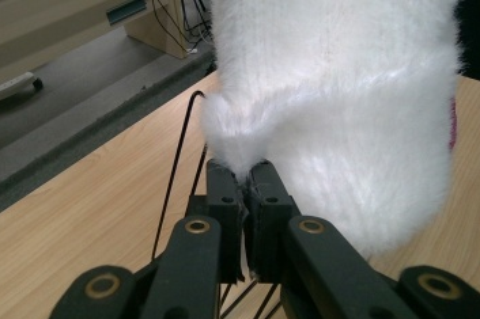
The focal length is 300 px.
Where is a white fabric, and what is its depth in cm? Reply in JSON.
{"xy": [340, 102], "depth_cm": 10.8}
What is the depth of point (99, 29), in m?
1.314
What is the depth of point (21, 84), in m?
1.570
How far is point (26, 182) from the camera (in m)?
1.260
